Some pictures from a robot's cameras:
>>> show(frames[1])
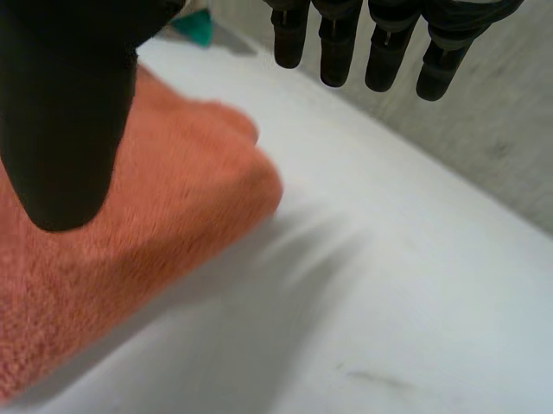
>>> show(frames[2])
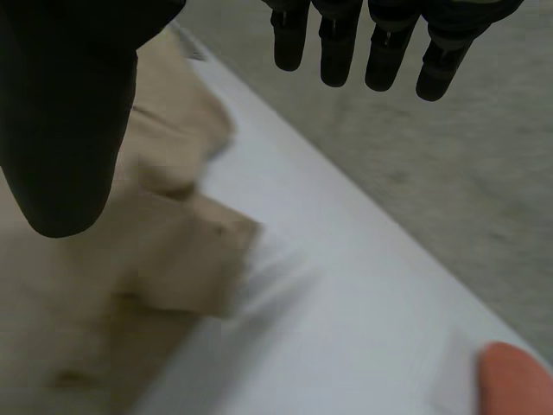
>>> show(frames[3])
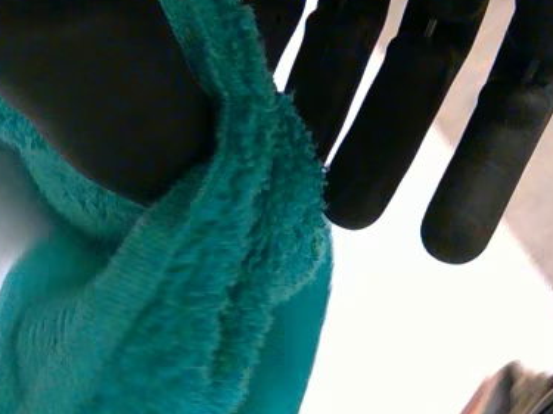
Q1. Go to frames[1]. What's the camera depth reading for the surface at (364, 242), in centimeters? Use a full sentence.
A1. The surface at (364, 242) sits 29.9 cm from the camera.

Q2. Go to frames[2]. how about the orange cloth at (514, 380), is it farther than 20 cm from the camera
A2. Yep.

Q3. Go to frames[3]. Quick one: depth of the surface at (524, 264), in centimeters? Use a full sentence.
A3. The picture puts the surface at (524, 264) at a depth of 68.5 cm.

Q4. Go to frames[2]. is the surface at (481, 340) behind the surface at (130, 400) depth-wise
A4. Yep.

